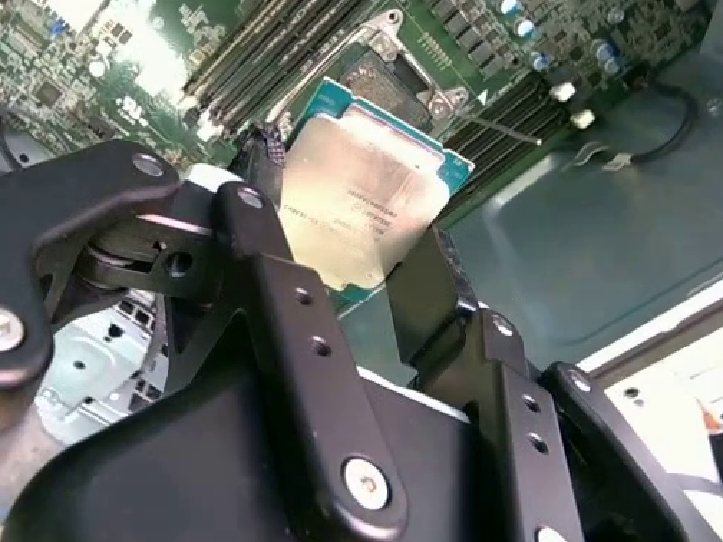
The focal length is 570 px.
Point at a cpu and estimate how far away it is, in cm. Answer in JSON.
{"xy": [363, 191], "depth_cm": 14.7}
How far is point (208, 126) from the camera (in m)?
0.305
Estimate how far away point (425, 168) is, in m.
0.145
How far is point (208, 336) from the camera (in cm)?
9.9
